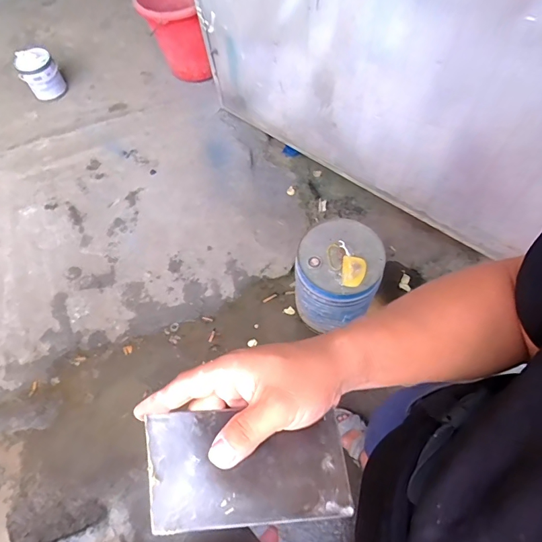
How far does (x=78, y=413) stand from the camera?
134.0 cm

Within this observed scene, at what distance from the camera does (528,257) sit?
0.327 m

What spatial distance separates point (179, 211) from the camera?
1.656 metres

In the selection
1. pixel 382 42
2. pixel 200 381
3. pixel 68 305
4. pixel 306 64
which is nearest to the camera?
pixel 200 381

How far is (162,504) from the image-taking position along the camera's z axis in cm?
25.0

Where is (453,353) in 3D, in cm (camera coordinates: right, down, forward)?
(15.3, 6.9, 33.4)

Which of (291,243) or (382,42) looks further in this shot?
(291,243)

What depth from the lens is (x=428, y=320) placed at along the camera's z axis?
0.330 meters

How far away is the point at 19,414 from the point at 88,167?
1.009 meters

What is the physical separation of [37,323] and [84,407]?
38.5 cm

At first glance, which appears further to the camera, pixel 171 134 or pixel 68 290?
pixel 171 134

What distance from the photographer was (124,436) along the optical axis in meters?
1.272

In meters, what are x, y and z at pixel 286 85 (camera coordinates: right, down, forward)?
(0.053, -0.646, 1.386)

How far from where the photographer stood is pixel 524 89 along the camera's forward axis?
886 millimetres

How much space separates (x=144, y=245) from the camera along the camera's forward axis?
158.3cm

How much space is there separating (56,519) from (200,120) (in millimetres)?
1630

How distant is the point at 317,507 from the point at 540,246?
262 mm

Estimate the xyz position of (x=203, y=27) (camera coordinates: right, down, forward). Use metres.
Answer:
(-0.249, -0.897, 1.462)

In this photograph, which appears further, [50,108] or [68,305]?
[50,108]

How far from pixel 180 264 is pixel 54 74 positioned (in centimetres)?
116.1

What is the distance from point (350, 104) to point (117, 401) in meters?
1.251

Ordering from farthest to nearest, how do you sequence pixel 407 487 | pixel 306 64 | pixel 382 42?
1. pixel 306 64
2. pixel 382 42
3. pixel 407 487

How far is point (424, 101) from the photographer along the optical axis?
1.087 m
